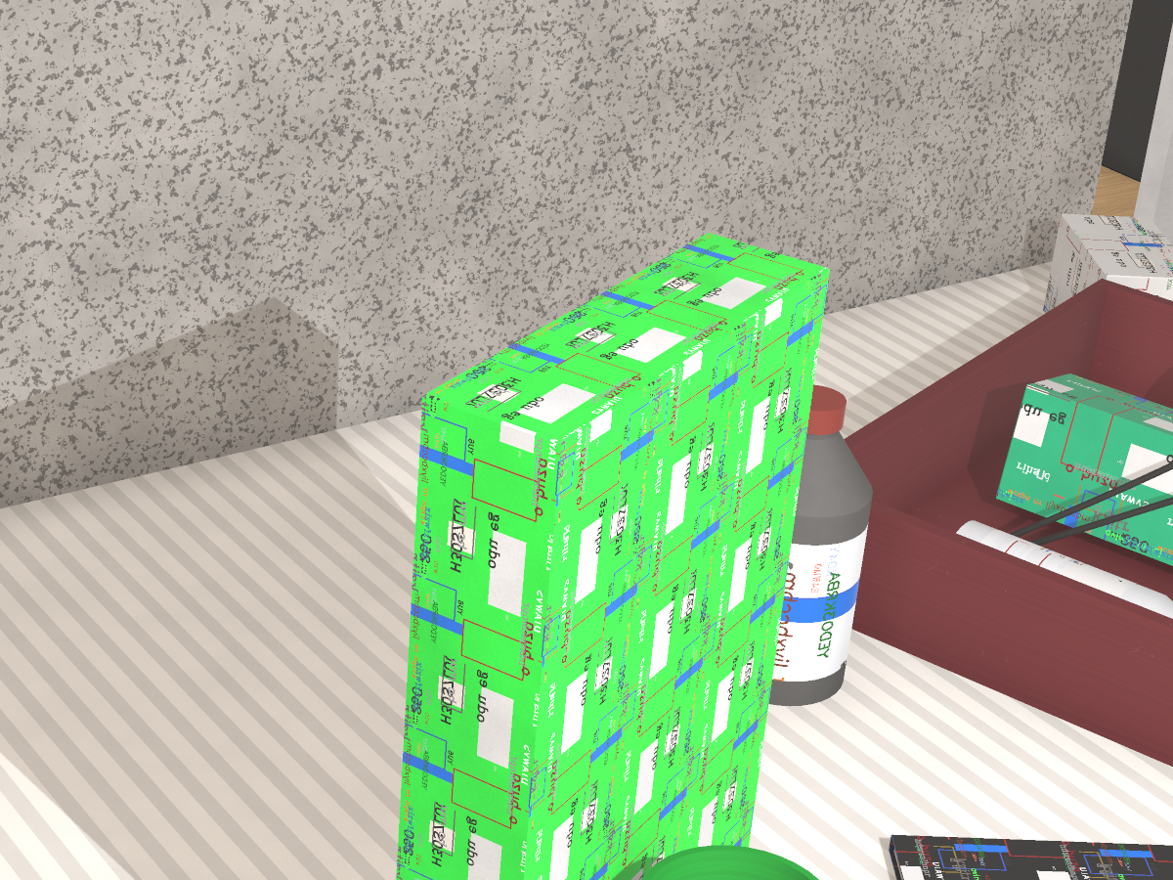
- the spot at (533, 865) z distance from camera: 80.6 cm
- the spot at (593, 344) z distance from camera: 79.4 cm
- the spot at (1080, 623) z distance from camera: 115.5 cm
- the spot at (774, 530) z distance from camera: 91.0 cm
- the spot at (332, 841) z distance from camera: 103.9 cm
